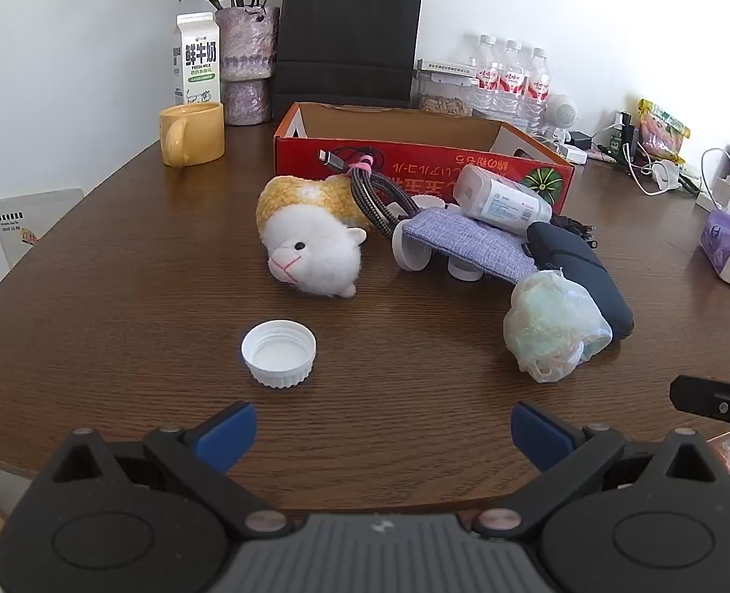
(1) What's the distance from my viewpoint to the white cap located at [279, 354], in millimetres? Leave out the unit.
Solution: 212
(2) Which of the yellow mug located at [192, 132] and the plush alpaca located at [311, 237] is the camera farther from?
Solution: yellow mug
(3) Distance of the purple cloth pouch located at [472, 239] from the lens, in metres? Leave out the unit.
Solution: 0.282
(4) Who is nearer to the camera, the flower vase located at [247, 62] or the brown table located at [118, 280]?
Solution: brown table
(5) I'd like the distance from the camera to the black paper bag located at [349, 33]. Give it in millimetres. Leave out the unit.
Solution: 610
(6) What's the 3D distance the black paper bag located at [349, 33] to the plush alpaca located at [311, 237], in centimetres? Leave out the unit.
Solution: 56.2
